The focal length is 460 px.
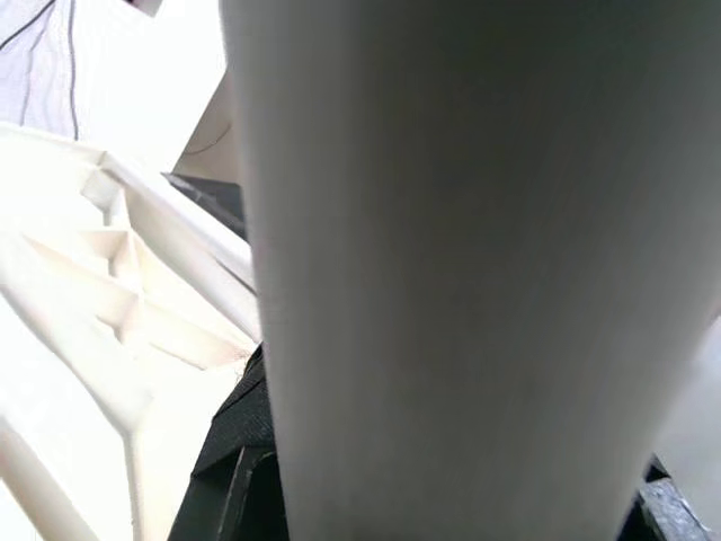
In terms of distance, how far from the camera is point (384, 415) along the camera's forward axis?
5.5 cm

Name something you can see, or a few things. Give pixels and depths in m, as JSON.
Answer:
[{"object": "leg", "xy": [473, 282], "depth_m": 0.049}]

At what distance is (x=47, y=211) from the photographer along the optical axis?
1.112 feet

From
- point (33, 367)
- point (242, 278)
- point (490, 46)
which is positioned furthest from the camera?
point (242, 278)

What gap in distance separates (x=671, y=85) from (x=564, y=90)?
11 mm

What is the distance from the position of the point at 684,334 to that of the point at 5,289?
0.301 m

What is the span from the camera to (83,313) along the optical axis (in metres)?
0.255

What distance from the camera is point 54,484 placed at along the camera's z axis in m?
0.179

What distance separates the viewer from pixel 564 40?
44 millimetres

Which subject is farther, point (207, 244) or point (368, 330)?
point (207, 244)

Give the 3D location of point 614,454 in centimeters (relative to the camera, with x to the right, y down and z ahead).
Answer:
(3.2, 2.4, 5.8)

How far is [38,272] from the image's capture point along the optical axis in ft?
0.874

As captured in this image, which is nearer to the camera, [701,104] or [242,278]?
[701,104]

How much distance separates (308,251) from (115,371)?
0.228m

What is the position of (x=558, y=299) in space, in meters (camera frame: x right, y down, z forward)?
(0.021, 0.004, 0.049)

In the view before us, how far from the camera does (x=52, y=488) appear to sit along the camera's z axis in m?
0.176

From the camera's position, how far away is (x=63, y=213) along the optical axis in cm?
35.1

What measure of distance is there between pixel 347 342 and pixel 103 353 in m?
0.234
